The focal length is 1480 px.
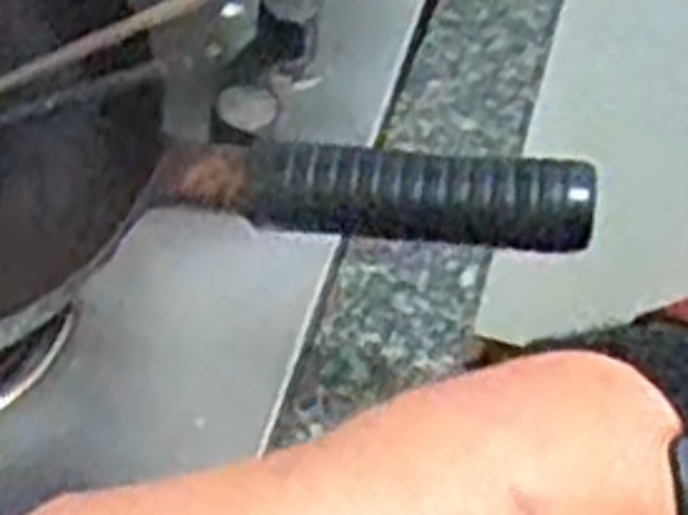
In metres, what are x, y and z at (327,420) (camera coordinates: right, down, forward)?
(-0.008, 0.077, 0.695)

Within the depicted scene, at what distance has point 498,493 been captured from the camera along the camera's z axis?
10.90 inches

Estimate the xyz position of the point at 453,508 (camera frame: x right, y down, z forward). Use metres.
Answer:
(0.020, 0.046, 0.275)

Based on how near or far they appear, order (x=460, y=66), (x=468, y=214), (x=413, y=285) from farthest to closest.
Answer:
1. (x=460, y=66)
2. (x=413, y=285)
3. (x=468, y=214)

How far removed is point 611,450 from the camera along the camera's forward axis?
285 millimetres

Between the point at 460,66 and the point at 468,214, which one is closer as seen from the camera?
the point at 468,214

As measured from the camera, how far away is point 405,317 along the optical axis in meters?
0.749

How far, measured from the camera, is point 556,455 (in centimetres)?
28.2

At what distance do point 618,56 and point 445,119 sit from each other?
46.5cm

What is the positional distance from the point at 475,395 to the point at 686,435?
4.1 centimetres

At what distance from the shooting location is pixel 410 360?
721 mm

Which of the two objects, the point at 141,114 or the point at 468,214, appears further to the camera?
the point at 141,114

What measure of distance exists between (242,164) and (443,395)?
0.984 feet

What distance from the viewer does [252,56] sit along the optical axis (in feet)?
2.640

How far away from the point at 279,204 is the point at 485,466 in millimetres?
316

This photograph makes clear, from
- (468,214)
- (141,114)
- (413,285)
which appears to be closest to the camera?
(468,214)

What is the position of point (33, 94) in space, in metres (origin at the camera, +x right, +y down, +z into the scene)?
(-0.139, -0.074, 0.659)

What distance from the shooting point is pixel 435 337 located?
740 mm

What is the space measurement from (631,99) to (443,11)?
1.475 ft

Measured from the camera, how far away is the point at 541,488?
0.279 metres

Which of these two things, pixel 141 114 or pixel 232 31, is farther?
pixel 232 31

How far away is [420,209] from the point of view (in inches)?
22.73

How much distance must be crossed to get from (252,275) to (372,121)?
123 mm
